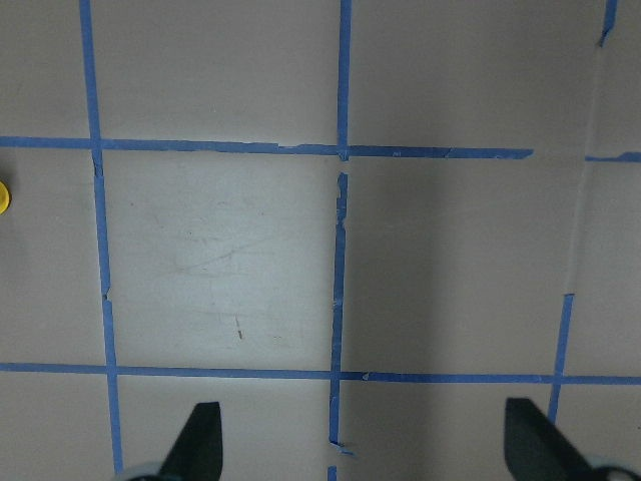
Measured from the camera, the spot at (467,113) is 44.7 cm away.
The camera is separated from the spot at (244,463) by 52.9 cm.
In this photo, of the spot at (21,156) and the spot at (33,452), the one closer to the camera is the spot at (21,156).
In camera coordinates, the spot at (549,311) has a depth of 49.1 cm.
The depth of the spot at (387,232) is 47.2 cm.
A string stretched from the spot at (383,58) to the spot at (387,232) would measure 16.7 cm.
In this image, the depth of the spot at (383,58) is roughly 43.6 cm.
